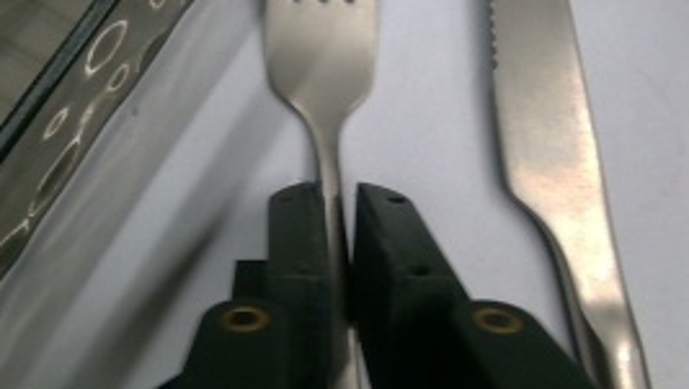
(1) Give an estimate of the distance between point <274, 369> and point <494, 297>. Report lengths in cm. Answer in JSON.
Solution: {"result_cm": 6.9}
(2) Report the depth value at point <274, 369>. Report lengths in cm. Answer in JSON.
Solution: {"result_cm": 6.0}
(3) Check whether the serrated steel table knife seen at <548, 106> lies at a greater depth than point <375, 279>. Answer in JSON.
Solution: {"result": true}
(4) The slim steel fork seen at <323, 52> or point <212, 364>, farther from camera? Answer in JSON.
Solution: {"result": "slim steel fork seen at <323, 52>"}
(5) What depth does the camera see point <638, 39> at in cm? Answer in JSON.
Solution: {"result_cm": 13.7}
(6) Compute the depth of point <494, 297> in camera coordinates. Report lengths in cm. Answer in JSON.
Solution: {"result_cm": 11.8}
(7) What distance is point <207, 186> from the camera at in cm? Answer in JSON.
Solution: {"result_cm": 11.1}
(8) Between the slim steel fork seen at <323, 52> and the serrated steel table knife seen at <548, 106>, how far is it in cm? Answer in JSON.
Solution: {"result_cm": 5.0}
